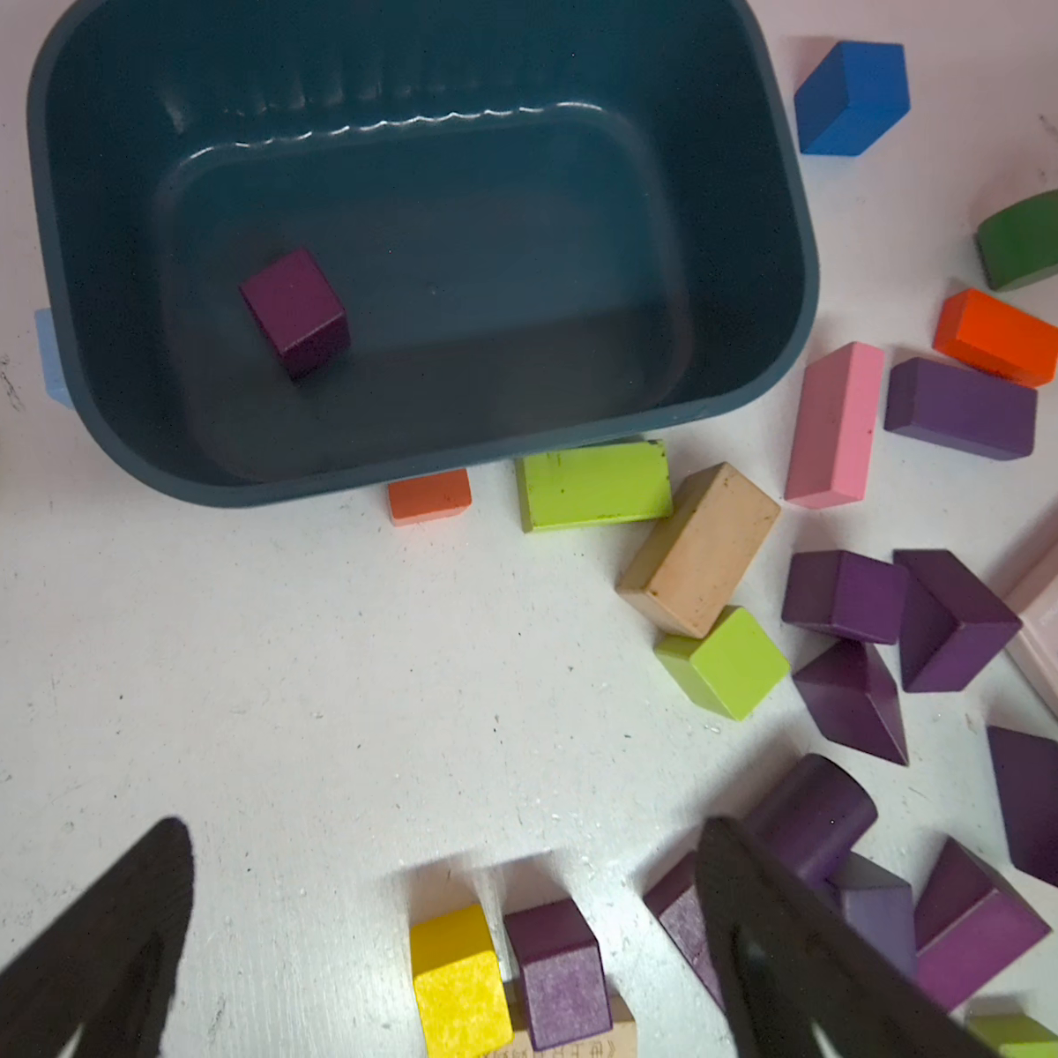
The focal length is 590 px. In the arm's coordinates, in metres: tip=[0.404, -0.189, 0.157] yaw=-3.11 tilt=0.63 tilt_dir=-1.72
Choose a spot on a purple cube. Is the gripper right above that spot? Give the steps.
Purple cube: pixel (558, 970)
Going straight down, the gripper lands at: (398, 714)
Offset right in the picture ≈ 0.054 m
Offset up in the picture ≈ -0.077 m
Picture right, in the arm's axes = (cos(yaw), sin(yaw)) = (cos(-3.11), sin(-3.11)) = (-1.000, -0.032)
Picture up, in the arm's axes = (-sin(yaw), cos(yaw)) = (0.032, -1.000)
Move = offset right × picture right + offset up × picture up = 0.054 × (-1.000, -0.032) + (-0.077) × (0.032, -1.000) = (-0.056, 0.075) m
New position = tip + move = (0.404, -0.189) + (-0.056, 0.075) = (0.348, -0.114) m
Length of the move = √((-0.056)² + 0.075²) = 0.094 m
Lined up (within 0.02 m)? 0.094 ≥ 0.02, so no
